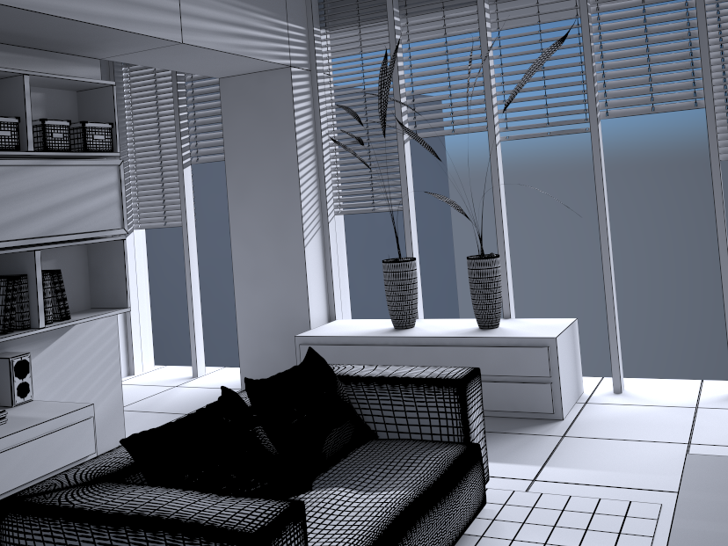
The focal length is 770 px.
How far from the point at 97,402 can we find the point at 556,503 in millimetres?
2573

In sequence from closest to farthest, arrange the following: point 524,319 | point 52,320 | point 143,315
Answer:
point 52,320 → point 524,319 → point 143,315

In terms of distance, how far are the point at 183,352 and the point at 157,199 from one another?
5.81 m

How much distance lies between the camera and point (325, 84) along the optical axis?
5485 mm

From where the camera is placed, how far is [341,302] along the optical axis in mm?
5748

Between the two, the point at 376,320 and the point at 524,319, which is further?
the point at 376,320

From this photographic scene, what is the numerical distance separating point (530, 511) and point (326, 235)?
2.75m

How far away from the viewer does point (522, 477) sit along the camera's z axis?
358cm

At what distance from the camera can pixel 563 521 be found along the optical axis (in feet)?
10.2

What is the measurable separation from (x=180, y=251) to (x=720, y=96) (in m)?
8.83

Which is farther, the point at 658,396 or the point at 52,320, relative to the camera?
the point at 658,396

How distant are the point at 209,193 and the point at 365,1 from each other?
733 centimetres

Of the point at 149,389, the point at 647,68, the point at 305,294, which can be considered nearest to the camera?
the point at 647,68

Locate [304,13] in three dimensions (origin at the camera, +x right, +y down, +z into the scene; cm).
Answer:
(-43, -184, 534)

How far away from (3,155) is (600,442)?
10.4 feet

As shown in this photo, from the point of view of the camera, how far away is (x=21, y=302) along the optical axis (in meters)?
3.76

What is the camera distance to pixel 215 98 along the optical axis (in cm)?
598

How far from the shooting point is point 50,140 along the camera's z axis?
3.81 metres

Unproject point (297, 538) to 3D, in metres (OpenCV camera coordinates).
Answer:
(-0.16, 0.65, 2.04)

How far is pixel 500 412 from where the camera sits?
4.49 meters

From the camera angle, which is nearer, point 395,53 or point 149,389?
point 395,53

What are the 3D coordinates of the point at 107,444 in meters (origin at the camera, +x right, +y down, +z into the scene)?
(-1.43, 0.94, 4.56)

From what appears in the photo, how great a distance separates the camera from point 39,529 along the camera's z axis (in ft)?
7.27
